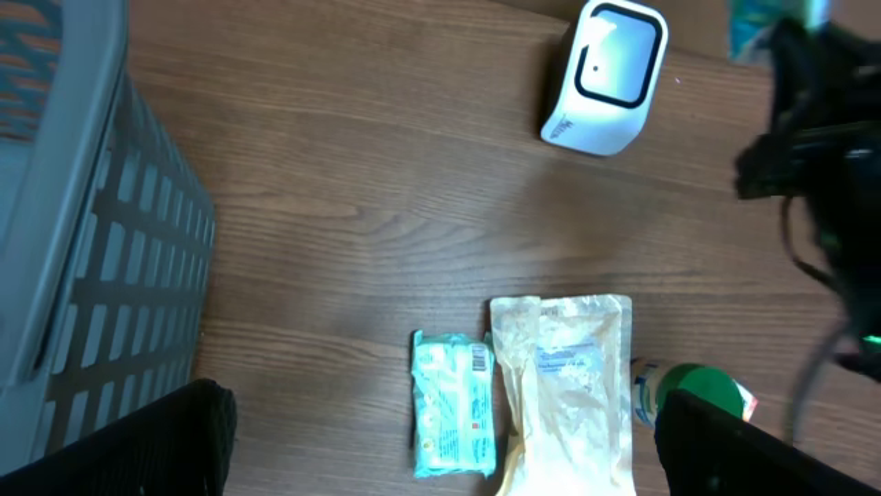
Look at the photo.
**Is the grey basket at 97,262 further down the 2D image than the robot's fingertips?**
No.

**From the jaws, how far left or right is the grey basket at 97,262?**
14.0 centimeters to the left.

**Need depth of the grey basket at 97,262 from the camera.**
Looks like 18.0 centimeters.

